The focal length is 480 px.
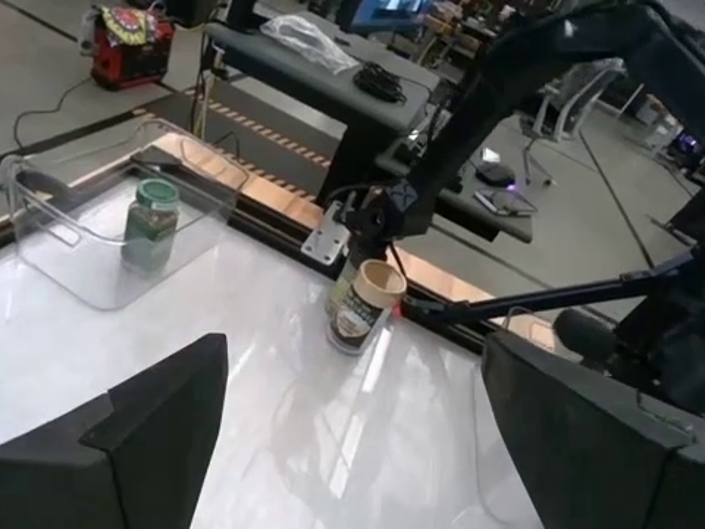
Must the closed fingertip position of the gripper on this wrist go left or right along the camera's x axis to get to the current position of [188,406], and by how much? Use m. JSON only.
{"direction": "left", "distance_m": 0.029}

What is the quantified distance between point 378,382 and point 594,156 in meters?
5.450

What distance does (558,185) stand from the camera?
4.254 meters

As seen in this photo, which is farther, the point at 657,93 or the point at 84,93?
the point at 84,93

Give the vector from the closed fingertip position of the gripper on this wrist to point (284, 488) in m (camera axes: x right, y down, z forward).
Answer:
(-0.064, 0.185, 0.319)

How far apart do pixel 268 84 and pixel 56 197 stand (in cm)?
56.6

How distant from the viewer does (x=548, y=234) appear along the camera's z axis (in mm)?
3347

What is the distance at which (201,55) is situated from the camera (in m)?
1.084

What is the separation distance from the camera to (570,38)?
450 millimetres

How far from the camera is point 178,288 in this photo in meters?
0.564

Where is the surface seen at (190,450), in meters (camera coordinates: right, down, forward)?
(-0.028, 0.033, 0.081)

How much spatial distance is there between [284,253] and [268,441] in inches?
12.41

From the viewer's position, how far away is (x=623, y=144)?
5411mm

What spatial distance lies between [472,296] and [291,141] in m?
2.593

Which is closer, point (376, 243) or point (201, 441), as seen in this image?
point (201, 441)

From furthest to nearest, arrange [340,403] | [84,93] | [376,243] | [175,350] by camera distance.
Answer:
1. [84,93]
2. [376,243]
3. [340,403]
4. [175,350]

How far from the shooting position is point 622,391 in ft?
0.259

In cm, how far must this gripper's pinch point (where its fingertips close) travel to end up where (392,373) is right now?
51.5

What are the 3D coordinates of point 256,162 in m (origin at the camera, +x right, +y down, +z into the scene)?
(-0.573, -0.604, 2.785)

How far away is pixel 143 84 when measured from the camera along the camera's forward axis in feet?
10.090

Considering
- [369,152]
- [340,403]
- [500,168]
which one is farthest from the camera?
[500,168]

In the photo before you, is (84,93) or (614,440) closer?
(614,440)

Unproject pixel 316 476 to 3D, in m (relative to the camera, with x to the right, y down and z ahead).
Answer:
(-0.035, 0.204, 0.452)

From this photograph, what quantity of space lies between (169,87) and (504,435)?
360.7cm

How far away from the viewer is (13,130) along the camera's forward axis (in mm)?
2160

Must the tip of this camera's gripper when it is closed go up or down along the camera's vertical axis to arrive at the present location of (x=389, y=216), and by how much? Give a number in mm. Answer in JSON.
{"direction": "up", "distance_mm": 82}

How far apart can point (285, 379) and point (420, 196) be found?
28.1 centimetres
